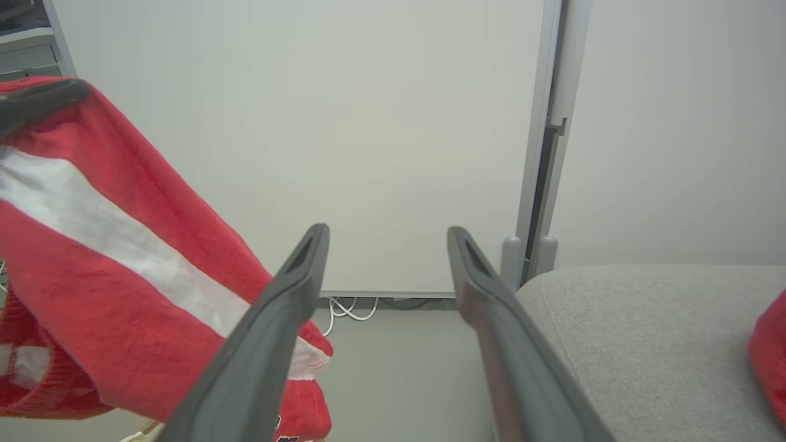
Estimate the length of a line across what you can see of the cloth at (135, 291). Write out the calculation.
Actual size ≈ 15.2 cm
Endpoints: (135, 128), (135, 412)
Size in the image = 412 − 128 = 284 px
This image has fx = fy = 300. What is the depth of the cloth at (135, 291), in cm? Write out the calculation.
Depth = focal length × actual size / size in the image = 300 × 15.2 / 284 = 16.1 cm
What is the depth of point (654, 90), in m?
0.537
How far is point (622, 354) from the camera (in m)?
0.265
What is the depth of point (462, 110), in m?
0.588
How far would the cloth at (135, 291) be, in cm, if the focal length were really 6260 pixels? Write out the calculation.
Depth = focal length × actual size / size in the image = 6260 × 15.2 / 284 = 335.0 cm
